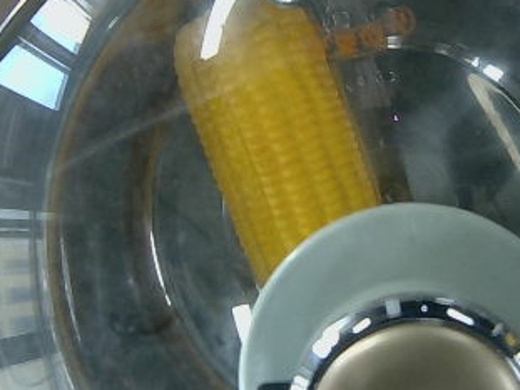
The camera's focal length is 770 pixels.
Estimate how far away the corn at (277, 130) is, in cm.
23.8
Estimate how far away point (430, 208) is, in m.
0.161
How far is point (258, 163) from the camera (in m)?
0.223
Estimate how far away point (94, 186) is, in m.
0.228
